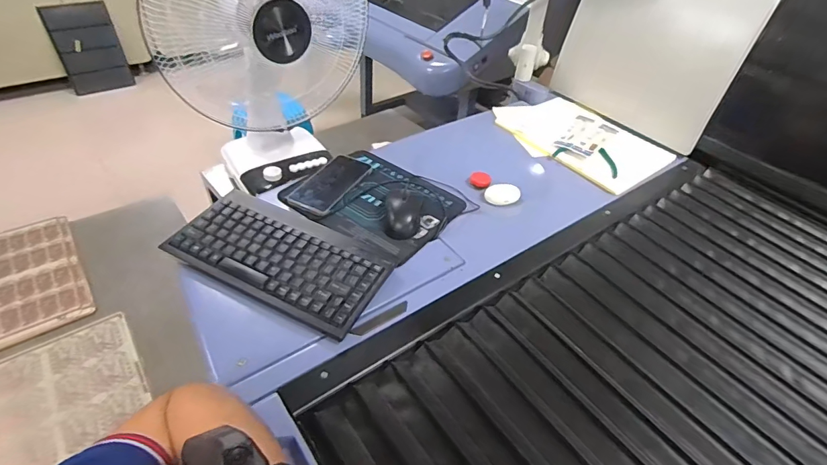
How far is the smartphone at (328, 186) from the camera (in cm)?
74.2
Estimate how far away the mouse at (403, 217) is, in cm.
68.8
